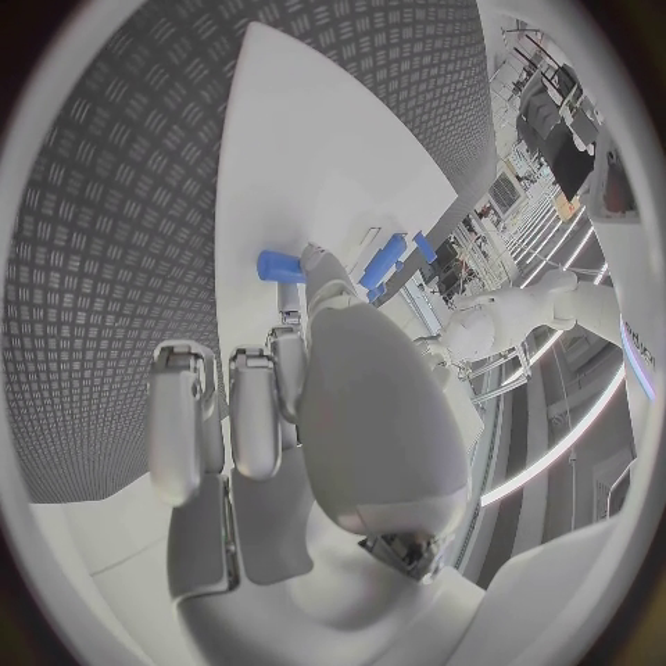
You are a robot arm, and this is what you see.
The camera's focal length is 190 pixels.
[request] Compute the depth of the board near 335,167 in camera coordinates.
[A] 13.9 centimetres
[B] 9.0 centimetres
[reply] [B]
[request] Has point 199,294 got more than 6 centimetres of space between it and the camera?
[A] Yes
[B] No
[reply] [A]
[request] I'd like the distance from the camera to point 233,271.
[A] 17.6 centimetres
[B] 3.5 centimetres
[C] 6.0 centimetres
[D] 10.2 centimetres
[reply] [D]
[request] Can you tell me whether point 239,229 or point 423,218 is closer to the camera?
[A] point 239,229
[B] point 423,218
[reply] [A]
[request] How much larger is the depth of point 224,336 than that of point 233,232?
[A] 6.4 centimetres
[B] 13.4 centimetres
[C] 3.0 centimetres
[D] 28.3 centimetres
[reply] [A]
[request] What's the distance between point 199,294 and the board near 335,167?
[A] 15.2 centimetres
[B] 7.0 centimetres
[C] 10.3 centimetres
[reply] [C]
